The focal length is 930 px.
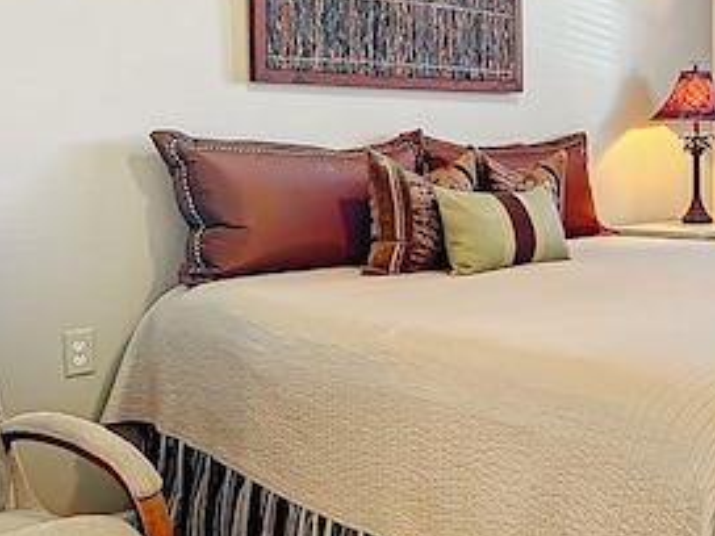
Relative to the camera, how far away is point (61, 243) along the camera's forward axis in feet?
8.67

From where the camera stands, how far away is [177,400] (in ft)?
8.08

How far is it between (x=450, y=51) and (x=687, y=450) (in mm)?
2264

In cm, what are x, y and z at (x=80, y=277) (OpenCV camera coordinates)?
(-71, 1, 269)

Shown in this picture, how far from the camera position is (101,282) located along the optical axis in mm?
2719

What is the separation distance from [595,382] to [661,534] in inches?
10.1

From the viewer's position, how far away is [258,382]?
2173mm

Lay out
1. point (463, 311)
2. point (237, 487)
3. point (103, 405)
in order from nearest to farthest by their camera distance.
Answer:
point (463, 311) < point (237, 487) < point (103, 405)

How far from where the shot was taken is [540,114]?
11.9ft

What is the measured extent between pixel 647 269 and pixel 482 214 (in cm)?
48

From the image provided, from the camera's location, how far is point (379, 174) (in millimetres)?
2681

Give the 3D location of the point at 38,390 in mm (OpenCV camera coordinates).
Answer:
(-793, 294, 2662)

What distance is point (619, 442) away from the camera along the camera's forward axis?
138 cm

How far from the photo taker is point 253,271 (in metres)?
2.61

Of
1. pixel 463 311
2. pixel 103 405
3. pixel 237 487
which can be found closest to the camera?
pixel 463 311

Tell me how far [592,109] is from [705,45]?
0.90 m

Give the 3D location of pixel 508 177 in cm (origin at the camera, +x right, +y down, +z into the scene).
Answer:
(47, -28, 284)

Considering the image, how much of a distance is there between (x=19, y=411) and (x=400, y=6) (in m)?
1.65

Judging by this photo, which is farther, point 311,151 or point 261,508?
point 311,151

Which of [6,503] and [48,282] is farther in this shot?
[48,282]

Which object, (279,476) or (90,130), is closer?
(279,476)

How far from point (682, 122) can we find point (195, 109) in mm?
2323

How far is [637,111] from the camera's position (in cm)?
398
